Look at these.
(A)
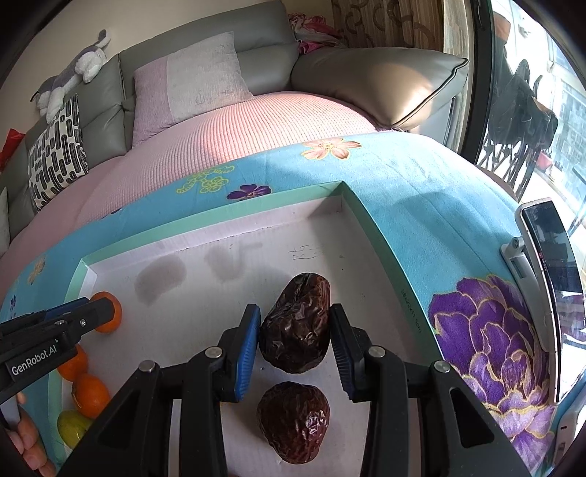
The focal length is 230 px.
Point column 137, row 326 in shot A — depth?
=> 5.7 inches
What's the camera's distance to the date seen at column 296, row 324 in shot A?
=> 4.0 inches
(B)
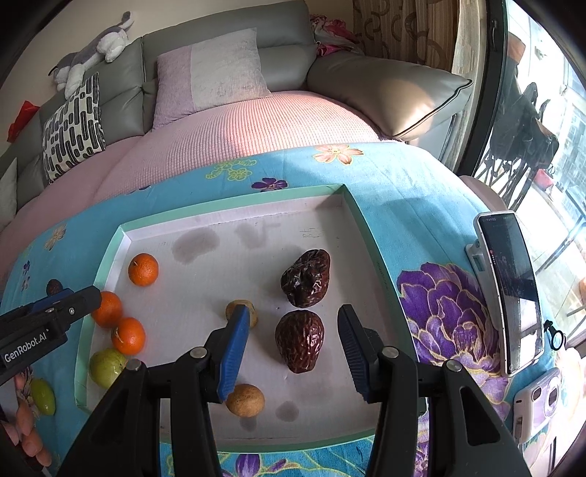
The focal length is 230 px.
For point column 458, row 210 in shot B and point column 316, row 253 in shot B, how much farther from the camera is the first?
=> 2.0 inches
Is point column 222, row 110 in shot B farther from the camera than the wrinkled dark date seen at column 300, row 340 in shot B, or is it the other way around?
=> point column 222, row 110 in shot B
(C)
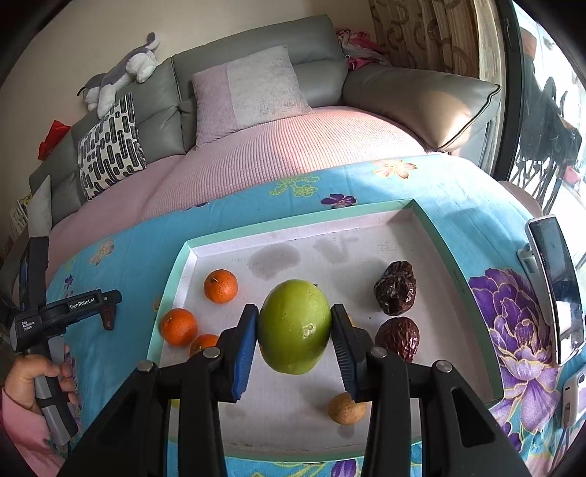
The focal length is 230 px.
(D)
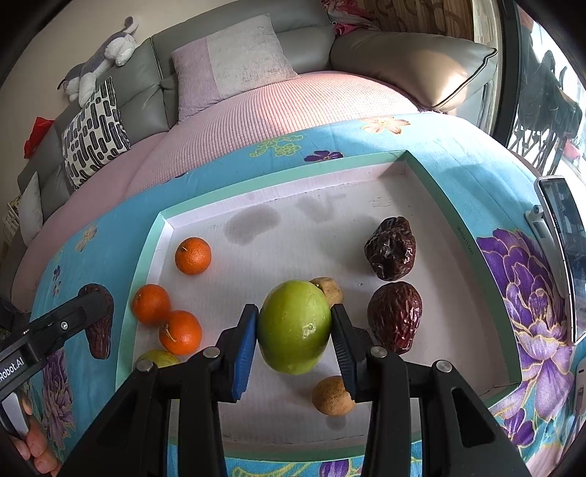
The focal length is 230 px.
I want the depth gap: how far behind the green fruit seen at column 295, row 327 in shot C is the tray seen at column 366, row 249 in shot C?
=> 5.4 inches
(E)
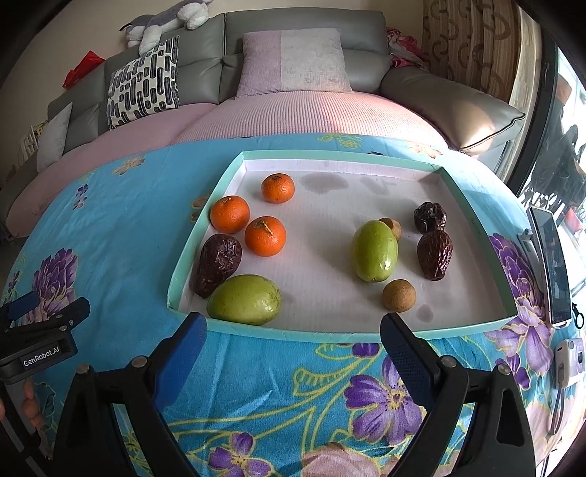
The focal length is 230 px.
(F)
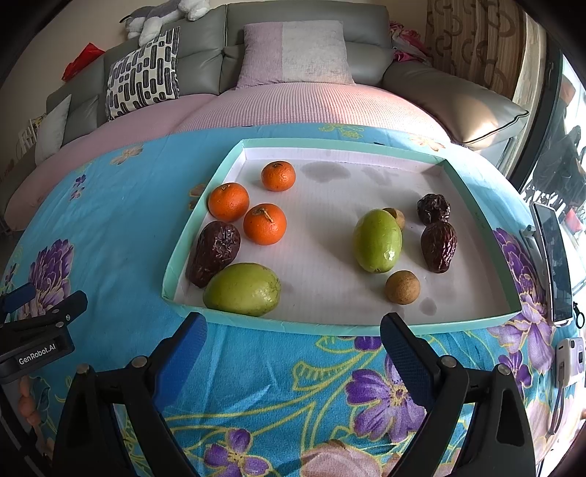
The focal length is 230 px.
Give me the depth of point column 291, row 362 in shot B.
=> 5.5 inches
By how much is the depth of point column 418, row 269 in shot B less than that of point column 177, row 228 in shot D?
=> 2.3 inches
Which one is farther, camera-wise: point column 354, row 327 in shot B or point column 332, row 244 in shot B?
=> point column 332, row 244 in shot B
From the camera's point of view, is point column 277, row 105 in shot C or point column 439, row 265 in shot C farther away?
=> point column 277, row 105 in shot C
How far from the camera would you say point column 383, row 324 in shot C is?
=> 6.1 inches
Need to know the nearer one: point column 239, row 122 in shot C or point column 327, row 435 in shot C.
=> point column 327, row 435 in shot C
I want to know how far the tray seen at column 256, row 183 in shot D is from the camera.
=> 8.8 inches
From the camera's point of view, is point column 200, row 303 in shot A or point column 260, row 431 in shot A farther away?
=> point column 200, row 303 in shot A
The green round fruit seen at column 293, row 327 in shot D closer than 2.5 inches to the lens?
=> no
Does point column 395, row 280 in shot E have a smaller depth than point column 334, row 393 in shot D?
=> no
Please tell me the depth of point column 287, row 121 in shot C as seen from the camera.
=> 23.5 inches
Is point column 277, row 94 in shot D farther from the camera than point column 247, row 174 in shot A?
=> yes
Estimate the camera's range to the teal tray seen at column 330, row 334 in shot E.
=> 5.1 inches
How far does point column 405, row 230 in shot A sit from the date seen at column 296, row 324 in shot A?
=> 5.0 inches
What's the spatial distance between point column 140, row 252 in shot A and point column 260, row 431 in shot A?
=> 7.4 inches
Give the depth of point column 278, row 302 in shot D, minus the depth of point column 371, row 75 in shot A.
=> -9.5 inches
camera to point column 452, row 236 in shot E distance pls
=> 8.3 inches
